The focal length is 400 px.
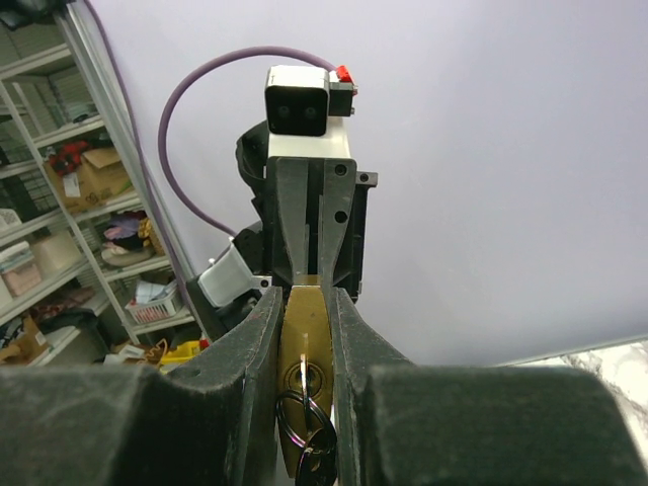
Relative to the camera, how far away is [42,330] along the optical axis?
2208mm

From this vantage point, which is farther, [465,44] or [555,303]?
[555,303]

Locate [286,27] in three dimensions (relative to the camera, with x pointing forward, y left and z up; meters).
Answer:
(0.589, 0.061, 0.324)

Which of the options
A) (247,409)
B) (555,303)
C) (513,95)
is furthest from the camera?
(555,303)

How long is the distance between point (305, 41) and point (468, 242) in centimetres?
45.6

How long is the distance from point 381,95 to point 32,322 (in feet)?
7.14

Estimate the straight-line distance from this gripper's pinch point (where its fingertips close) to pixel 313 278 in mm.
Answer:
73

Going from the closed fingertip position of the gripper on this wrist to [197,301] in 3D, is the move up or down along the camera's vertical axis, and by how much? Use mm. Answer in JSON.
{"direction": "down", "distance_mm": 60}

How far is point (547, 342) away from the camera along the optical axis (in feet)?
2.72

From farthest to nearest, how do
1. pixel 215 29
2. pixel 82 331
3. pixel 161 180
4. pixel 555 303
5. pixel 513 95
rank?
1. pixel 82 331
2. pixel 555 303
3. pixel 161 180
4. pixel 513 95
5. pixel 215 29

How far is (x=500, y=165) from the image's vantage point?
27.39 inches

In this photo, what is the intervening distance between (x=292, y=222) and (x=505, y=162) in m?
0.57

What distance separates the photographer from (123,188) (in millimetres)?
2032

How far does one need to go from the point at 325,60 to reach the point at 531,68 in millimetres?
323

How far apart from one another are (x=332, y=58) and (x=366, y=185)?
1.359 ft

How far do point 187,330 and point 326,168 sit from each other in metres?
2.47

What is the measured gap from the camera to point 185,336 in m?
2.50

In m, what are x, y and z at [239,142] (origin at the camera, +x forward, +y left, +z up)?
(0.350, 0.077, 0.091)

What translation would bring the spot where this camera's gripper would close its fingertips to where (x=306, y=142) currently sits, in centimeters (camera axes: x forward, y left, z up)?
(13.3, 0.8, 9.3)

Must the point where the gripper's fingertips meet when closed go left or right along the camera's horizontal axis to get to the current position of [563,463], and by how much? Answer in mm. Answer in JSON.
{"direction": "right", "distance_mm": 24}

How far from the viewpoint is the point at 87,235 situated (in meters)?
2.31

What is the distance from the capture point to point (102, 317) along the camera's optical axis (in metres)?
2.57

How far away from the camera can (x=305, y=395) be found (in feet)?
0.36

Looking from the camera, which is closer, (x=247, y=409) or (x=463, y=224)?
(x=247, y=409)

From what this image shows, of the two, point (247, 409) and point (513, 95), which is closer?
point (247, 409)

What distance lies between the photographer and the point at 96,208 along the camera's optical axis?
2.06 m

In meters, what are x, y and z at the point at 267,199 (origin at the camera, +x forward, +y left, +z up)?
(0.272, 0.040, 0.031)
